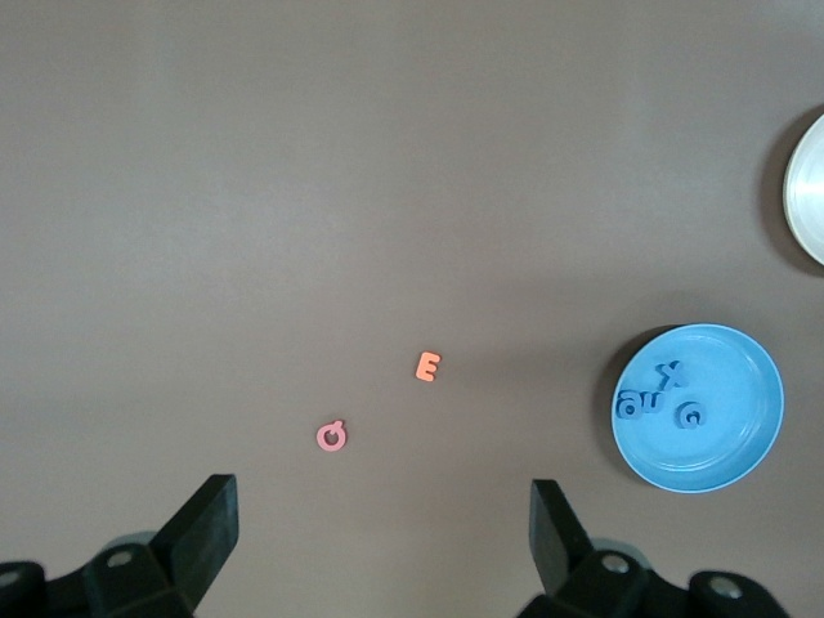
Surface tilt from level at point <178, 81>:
0 deg
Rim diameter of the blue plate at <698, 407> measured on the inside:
183 millimeters
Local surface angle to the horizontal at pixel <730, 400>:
3 deg
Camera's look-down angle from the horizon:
84 deg
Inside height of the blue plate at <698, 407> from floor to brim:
20 millimeters
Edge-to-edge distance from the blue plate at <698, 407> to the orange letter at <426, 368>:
204 millimeters
